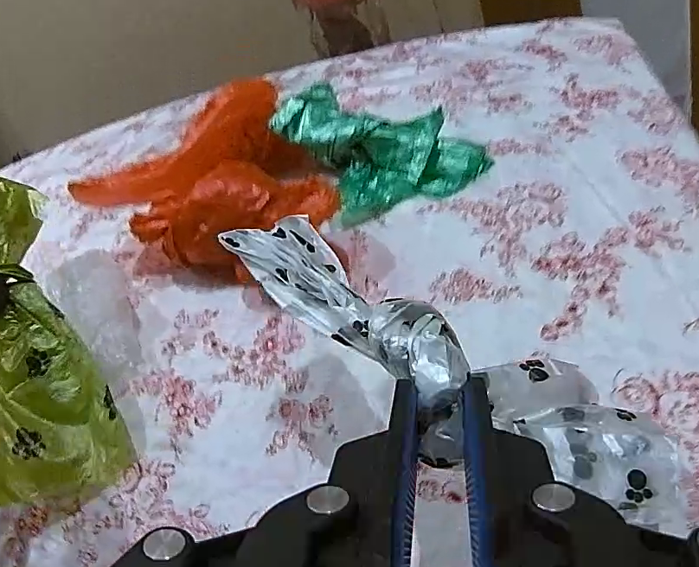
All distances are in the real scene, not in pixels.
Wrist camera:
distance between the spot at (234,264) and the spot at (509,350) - 0.158 m
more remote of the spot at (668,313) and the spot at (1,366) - the spot at (1,366)
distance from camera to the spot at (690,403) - 0.156 m
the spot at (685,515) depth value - 0.131 m
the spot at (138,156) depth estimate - 0.485 m
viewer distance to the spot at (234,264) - 0.289 m
